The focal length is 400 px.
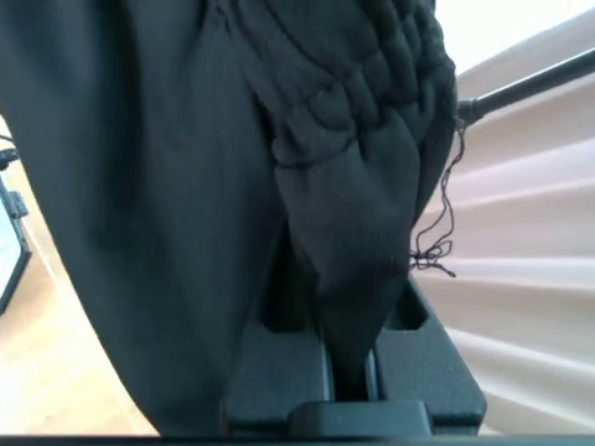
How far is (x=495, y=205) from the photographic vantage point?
0.79 metres

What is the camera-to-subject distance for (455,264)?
95.2 centimetres

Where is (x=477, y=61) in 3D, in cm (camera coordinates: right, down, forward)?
(29.8, -26.8, 65.4)

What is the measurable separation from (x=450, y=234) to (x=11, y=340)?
1046 millimetres

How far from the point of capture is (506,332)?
839 mm

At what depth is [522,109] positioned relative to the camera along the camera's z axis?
2.163 feet

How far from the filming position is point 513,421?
87.4 cm

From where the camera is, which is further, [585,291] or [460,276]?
[460,276]

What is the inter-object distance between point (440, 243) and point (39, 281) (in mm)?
953

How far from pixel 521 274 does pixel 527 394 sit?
0.851ft

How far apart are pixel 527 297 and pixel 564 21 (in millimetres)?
492

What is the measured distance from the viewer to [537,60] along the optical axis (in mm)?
573

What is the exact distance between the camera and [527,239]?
0.74 metres

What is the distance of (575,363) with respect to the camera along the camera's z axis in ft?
2.32

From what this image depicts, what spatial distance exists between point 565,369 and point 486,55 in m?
0.58

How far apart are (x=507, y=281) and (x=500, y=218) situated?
0.440ft

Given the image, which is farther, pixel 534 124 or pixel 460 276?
pixel 460 276

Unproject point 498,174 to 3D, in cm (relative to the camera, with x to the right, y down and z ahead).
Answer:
(38.2, -9.3, 75.3)

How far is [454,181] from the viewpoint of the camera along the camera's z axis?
855 millimetres

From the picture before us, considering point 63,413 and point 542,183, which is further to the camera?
point 63,413

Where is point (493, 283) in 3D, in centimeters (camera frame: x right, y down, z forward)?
(42.2, 12.9, 85.5)
